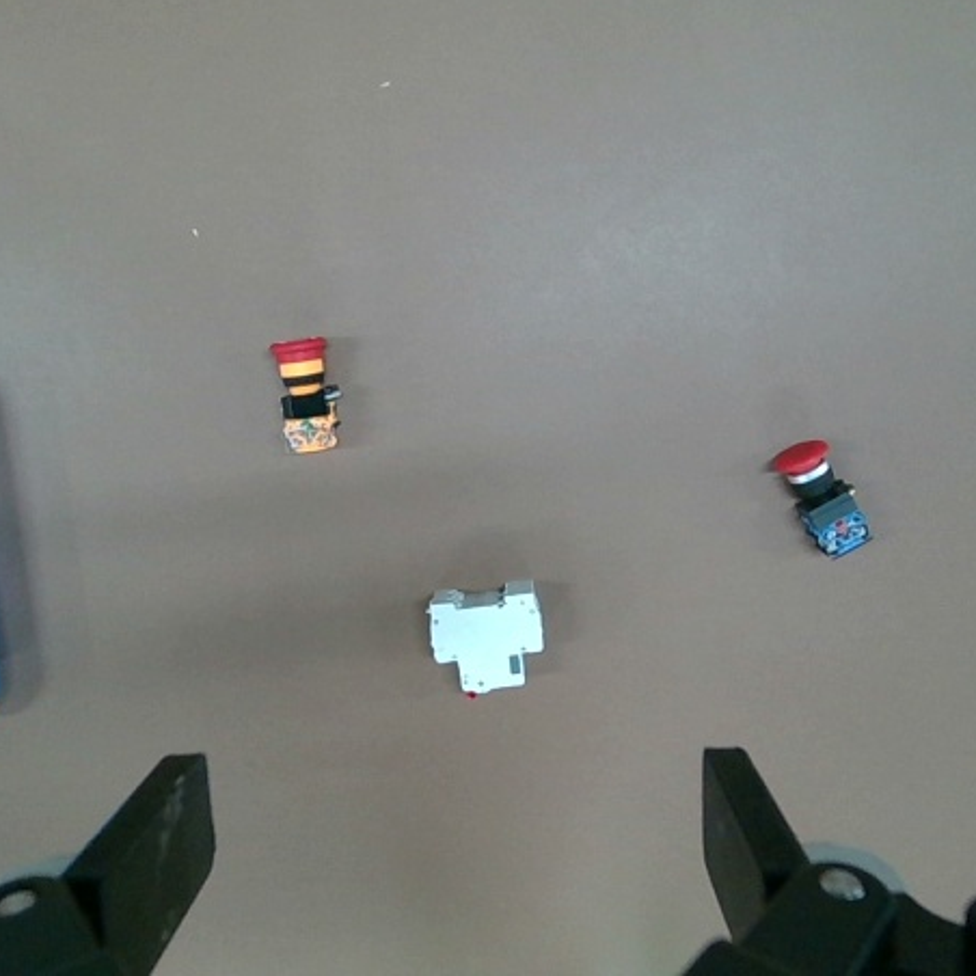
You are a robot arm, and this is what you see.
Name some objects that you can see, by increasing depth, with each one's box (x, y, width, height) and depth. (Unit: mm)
- orange black toy figure: [270, 337, 71, 116]; 571 mm
- blue black toy figure: [773, 440, 97, 119]; 572 mm
- white plastic part: [428, 581, 116, 114]; 583 mm

